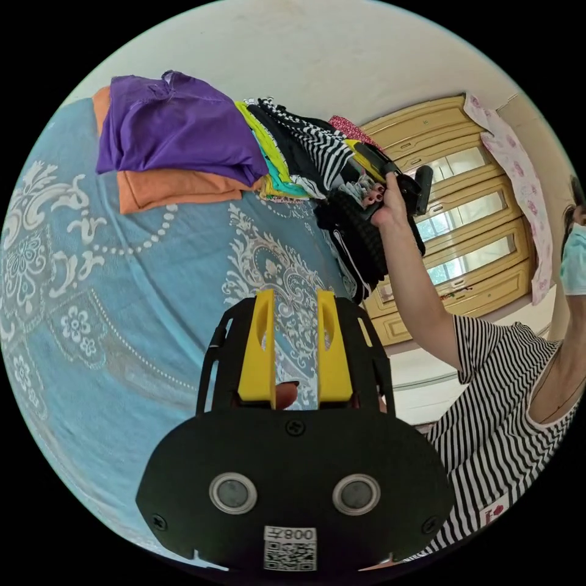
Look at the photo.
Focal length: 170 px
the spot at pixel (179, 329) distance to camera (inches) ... 6
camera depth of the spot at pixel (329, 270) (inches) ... 23
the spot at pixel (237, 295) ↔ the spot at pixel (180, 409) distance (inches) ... 7
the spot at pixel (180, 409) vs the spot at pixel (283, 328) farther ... spot at pixel (283, 328)
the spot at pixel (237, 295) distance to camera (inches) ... 10
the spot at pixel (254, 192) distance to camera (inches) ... 14
